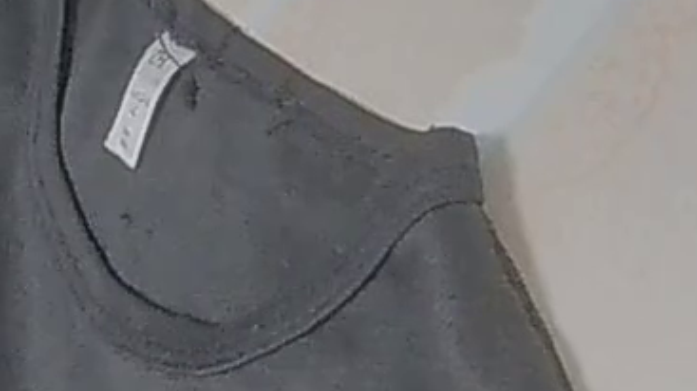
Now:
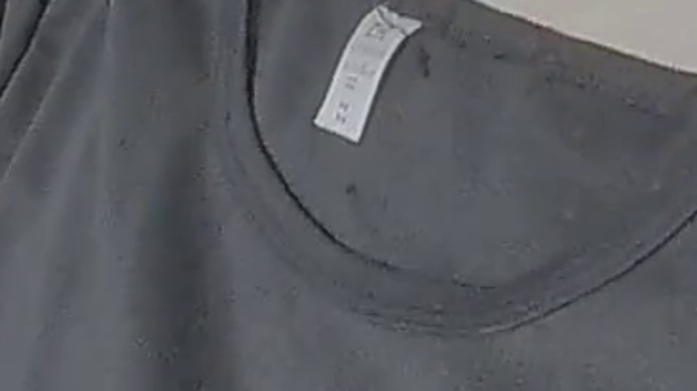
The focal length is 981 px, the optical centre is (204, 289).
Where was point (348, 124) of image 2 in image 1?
[128, 150]
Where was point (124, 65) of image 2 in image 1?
out of view
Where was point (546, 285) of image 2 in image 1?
[255, 332]
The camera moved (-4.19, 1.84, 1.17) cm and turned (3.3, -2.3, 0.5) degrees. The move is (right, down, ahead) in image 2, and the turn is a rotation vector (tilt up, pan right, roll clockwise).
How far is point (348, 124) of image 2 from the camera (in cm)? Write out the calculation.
Match in image 1: (128, 150)
Lens distortion: small
With the camera's turn undone = (128, 150) rotated by (-3.3, 2.3, -0.5) degrees = (167, 208)
Parallax in x = 167 − 348 = -181 px
Pixels from centre = 167 − 204 = -37 px
Depth = (focal length × move right − pixels from centre × move ahead) / parallax = (981 × (-4.19) − (-37) × 1.17) / (-181) = (-4110.39 − (-43.29)) / (-181) = -4067.1 / (-181) = 22.5 cm
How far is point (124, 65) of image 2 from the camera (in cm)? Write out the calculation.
Match in image 1: out of view, so can't triangulate
Depth by eye ≈ 29.5 cm
